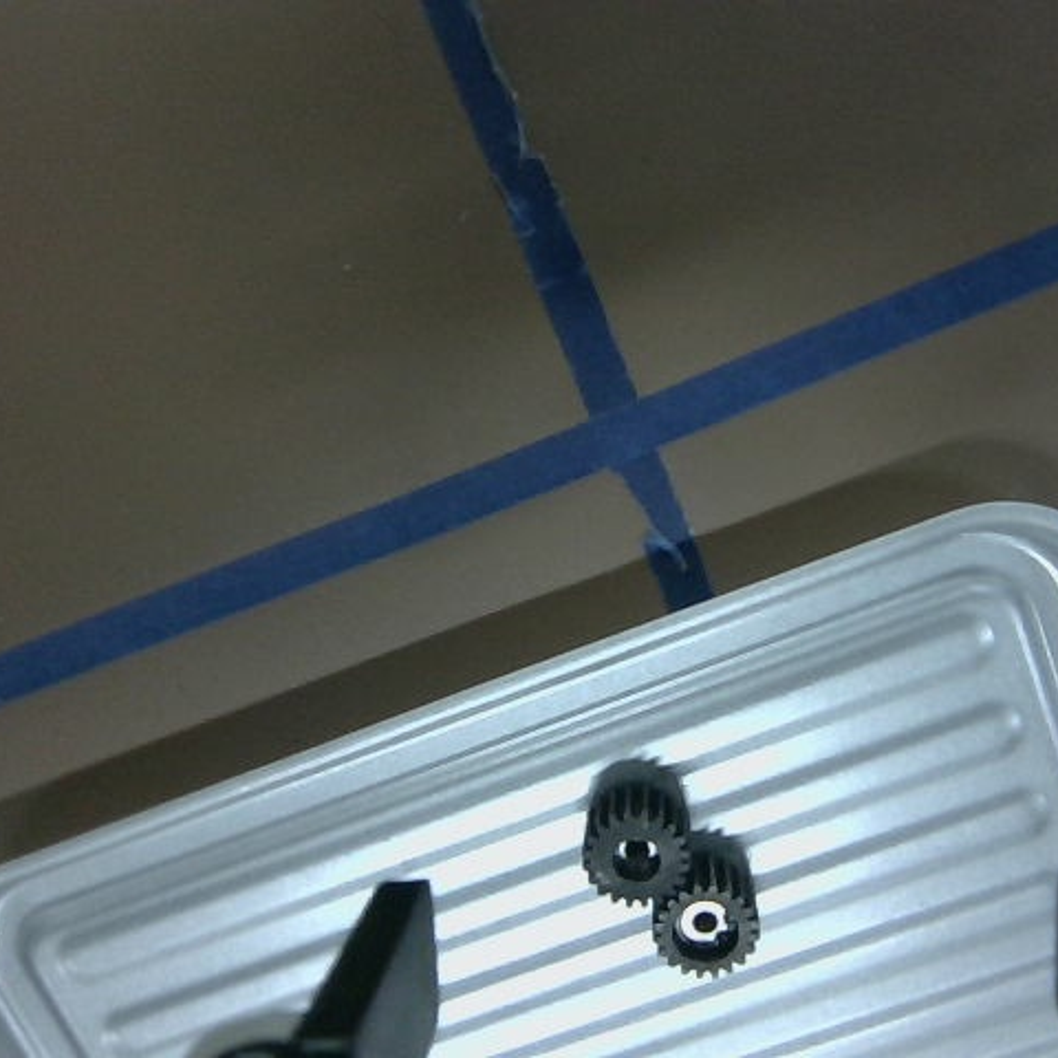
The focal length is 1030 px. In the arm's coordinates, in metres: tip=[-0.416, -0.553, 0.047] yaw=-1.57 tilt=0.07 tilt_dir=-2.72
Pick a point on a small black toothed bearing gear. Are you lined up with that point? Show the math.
Small black toothed bearing gear: pixel (706, 924)
Spot straight below the gripper: (715, 770)
Error right in the image ≈ -0.003 m
Error up in the image ≈ -0.029 m
Image right, in the arm's axes = (cos(yaw), sin(yaw)) = (cos(-1.57), sin(-1.57)) = (0.001, -1.000)
Image up, in the arm's axes = (-sin(yaw), cos(yaw)) = (1.000, 0.001)
Move = error right × image right + error up × image up = -0.003 × (0.001, -1.000) + (-0.029) × (1.000, 0.001) = (-0.029, 0.003) m
Goal = tip + move = (-0.416, -0.553) + (-0.029, 0.003) = (-0.445, -0.550) m
Distance to move = √((-0.029)² + 0.003²) = 0.029 m
Lined up (within 0.02 m)? 0.029 ≥ 0.02, so no
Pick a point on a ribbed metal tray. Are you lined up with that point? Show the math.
Ribbed metal tray: pixel (926, 717)
Spot straight below the gripper: (715, 770)
Error right in the image ≈ 0.043 m
Error up in the image ≈ 0.010 m
Image right, in the arm's axes = (cos(yaw), sin(yaw)) = (cos(-1.57), sin(-1.57)) = (0.001, -1.000)
Image up, in the arm's axes = (-sin(yaw), cos(yaw)) = (1.000, 0.001)
Move = error right × image right + error up × image up = 0.043 × (0.001, -1.000) + 0.010 × (1.000, 0.001) = (0.010, -0.043) m
Goal = tip + move = (-0.416, -0.553) + (0.010, -0.043) = (-0.406, -0.596) m
Distance to move = √(0.010² + (-0.043)²) = 0.044 m
Lined up (within 0.02 m)? 0.044 ≥ 0.02, so no
